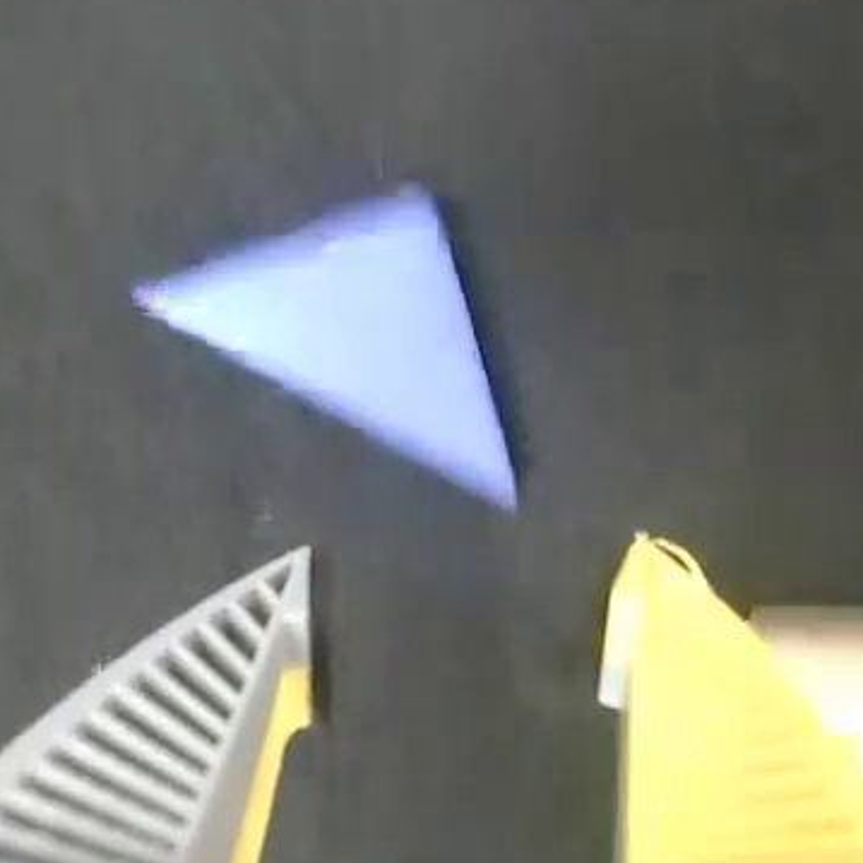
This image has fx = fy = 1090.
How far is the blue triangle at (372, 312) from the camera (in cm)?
16.4
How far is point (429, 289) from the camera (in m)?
0.163
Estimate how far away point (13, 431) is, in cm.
17.1
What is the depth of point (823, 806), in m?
0.088
